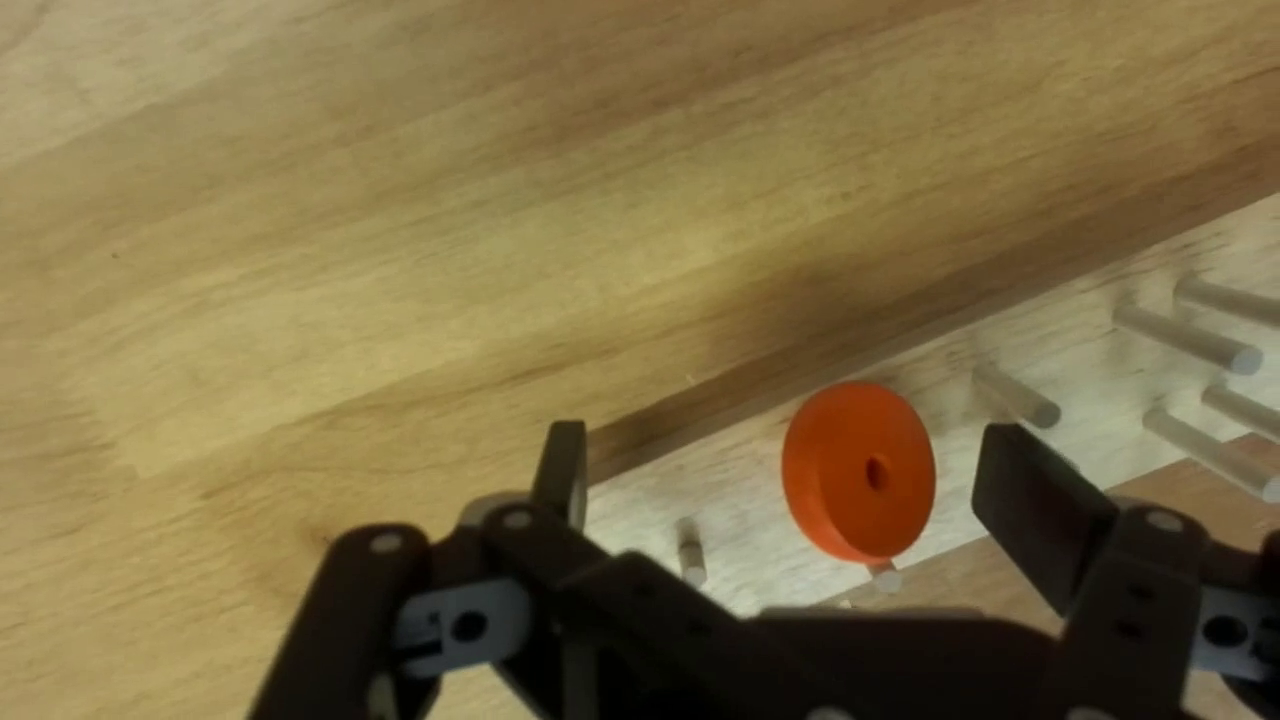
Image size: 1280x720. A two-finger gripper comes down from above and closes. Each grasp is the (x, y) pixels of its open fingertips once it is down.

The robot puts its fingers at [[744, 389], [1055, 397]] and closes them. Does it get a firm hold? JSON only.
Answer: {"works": false, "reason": "blocked"}

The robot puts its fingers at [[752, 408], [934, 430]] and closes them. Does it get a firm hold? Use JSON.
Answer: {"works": true}

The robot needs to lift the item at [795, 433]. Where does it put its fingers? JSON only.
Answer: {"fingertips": [[734, 510], [948, 374]]}

